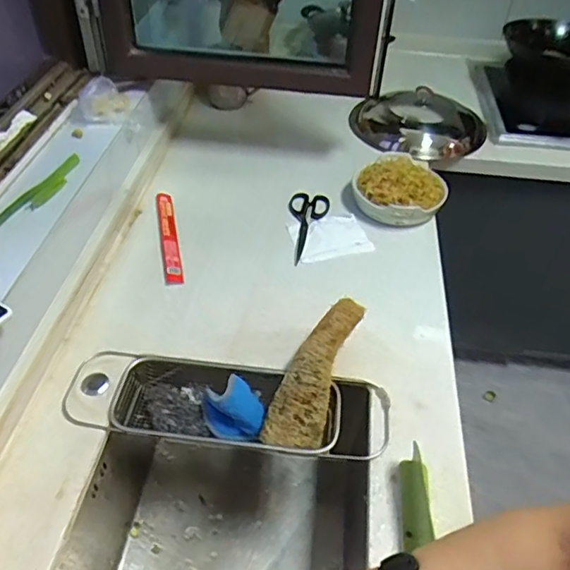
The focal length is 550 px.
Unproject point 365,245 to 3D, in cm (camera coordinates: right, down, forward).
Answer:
(14.1, -6.9, 96.4)

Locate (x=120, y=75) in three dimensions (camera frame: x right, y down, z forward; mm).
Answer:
(-305, -387, 1011)

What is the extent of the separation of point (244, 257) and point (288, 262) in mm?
78

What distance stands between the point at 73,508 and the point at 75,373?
18.3cm

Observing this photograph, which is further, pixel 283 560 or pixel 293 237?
pixel 293 237

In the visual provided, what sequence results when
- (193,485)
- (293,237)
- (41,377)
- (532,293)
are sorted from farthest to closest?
(532,293) → (293,237) → (193,485) → (41,377)

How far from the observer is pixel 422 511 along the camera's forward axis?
0.651m

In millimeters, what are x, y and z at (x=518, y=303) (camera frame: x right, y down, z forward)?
(692, 55, 1615)

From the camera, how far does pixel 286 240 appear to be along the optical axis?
963mm

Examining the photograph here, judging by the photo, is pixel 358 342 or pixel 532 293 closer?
pixel 358 342

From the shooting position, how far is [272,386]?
76.8cm

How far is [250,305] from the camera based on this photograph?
86.4 centimetres

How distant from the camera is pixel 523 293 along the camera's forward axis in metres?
1.582

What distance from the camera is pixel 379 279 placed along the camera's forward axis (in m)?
0.911

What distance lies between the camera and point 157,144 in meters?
1.081

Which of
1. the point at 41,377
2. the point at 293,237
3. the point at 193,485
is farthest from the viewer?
the point at 293,237

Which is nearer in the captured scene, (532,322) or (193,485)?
(193,485)

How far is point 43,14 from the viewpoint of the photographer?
3.112 ft

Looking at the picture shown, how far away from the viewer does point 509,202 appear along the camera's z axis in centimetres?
130.8

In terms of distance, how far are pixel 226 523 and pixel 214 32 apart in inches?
38.84

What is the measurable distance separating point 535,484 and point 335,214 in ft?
3.289

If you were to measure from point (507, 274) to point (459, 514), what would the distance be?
1.019m

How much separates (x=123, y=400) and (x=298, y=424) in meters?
0.247
